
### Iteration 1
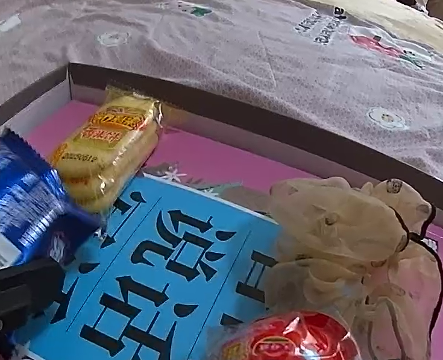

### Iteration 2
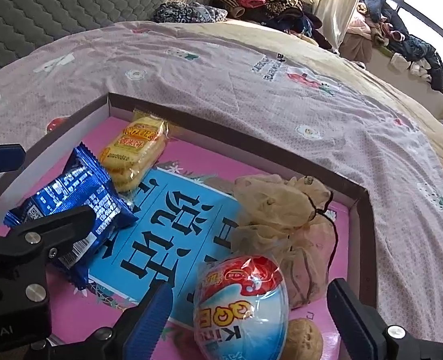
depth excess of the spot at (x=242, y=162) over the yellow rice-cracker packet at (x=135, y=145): 1.8 inches
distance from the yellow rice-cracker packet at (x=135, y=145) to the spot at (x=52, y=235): 4.9 inches
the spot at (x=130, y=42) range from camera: 19.0 inches
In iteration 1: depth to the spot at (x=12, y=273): 3.9 inches
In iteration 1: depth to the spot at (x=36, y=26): 15.7 inches
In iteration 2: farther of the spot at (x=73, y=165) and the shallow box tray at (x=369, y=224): the shallow box tray at (x=369, y=224)
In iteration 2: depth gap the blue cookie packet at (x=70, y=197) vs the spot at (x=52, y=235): 1.8 inches
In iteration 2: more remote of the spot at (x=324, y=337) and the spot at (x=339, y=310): the spot at (x=324, y=337)
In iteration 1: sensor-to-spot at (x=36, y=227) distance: 4.9 inches
